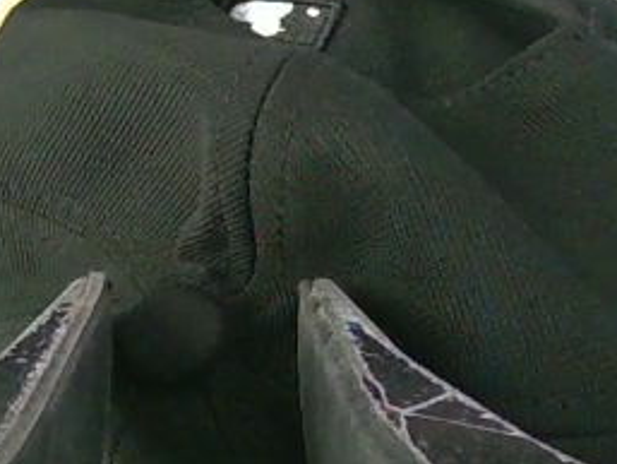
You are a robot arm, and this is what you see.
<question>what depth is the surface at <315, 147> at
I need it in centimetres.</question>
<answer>That's 14.6 cm.</answer>
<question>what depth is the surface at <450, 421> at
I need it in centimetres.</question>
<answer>That's 9.1 cm.</answer>
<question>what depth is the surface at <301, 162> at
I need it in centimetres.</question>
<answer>That's 14.6 cm.</answer>
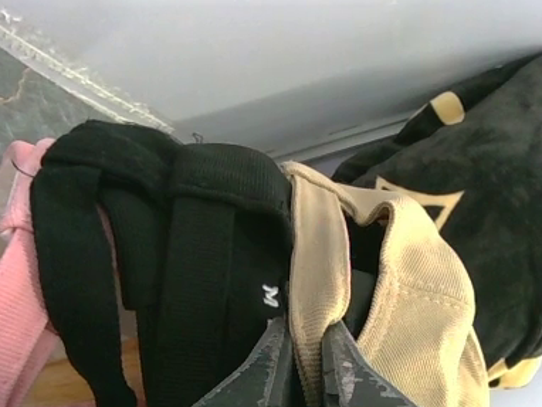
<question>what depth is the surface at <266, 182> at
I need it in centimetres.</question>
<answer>That's 16.3 cm.</answer>
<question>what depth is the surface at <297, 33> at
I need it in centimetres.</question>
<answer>That's 54.9 cm.</answer>
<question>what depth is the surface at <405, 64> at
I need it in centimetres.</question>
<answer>That's 66.9 cm.</answer>
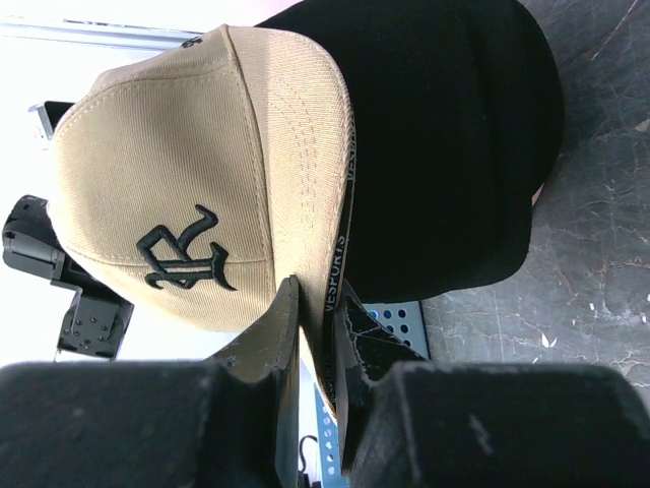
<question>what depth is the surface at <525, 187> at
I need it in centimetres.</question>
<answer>That's 17.6 cm.</answer>
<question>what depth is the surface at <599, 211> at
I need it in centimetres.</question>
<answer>That's 20.2 cm.</answer>
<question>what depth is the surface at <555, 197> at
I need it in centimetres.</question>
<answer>That's 23.0 cm.</answer>
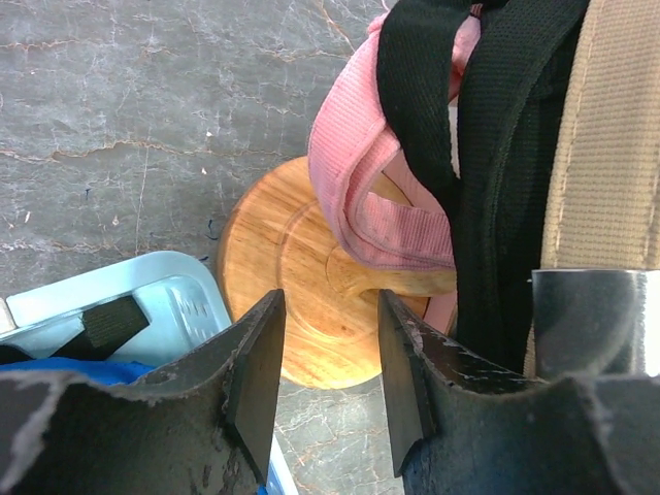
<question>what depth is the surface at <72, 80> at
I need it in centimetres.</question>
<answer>That's 21.6 cm.</answer>
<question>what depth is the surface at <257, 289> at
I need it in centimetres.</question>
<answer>That's 23.6 cm.</answer>
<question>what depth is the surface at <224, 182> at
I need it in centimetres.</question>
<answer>That's 25.2 cm.</answer>
